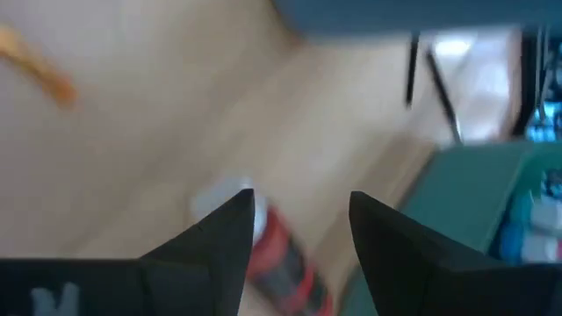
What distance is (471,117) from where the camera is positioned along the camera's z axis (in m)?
0.360

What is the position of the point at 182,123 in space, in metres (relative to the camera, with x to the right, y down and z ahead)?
(-0.041, -0.015, 0.120)

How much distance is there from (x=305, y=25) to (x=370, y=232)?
10.4cm

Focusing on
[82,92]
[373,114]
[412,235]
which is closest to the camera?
[412,235]

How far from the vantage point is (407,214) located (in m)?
0.241

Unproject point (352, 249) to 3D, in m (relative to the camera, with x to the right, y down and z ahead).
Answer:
(0.057, 0.070, 0.222)

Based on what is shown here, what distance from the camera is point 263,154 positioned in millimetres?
151

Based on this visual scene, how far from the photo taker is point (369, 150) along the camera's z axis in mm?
217

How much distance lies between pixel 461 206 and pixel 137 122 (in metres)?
0.229

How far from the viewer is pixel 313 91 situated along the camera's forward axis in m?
0.168

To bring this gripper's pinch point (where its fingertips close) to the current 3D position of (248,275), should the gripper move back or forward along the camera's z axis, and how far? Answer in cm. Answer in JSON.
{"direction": "forward", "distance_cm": 1.9}

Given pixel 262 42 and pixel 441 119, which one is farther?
pixel 441 119

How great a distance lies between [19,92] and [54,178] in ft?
0.093

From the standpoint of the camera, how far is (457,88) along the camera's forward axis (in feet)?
1.033

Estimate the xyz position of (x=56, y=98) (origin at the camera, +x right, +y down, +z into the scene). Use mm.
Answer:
(-72, -20, 92)

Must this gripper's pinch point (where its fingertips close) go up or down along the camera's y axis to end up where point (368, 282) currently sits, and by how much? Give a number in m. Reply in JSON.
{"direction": "down", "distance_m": 0.021}

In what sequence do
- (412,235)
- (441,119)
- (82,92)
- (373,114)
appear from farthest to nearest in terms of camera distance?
(441,119) > (373,114) > (82,92) > (412,235)

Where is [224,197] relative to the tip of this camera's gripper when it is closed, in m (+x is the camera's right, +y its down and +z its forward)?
(-0.037, 0.000, 0.030)

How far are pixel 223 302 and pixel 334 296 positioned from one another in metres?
0.174

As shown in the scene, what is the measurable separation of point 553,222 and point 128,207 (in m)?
0.340

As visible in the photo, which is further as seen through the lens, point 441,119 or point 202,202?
point 441,119

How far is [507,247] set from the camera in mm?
262

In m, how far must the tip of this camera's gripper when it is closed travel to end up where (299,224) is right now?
0.071

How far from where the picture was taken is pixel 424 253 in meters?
0.063

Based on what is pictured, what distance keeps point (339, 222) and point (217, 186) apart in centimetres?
10.6

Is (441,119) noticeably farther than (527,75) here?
No

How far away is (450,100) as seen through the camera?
0.307 m
